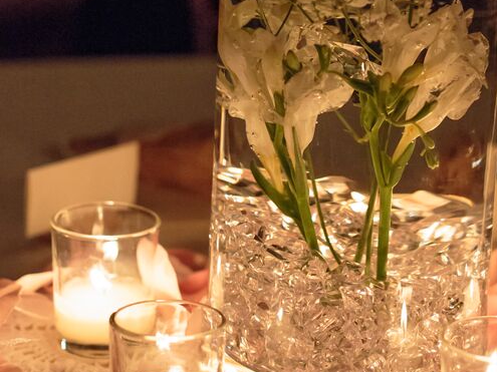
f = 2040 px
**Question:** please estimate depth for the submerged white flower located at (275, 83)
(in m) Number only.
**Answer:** 0.820

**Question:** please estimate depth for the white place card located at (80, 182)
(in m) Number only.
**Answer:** 1.016

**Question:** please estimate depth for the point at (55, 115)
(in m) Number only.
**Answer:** 1.162

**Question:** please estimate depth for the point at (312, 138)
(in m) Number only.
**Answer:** 0.840

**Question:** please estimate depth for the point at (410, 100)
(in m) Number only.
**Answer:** 0.815

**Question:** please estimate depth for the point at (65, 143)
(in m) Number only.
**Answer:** 1.109

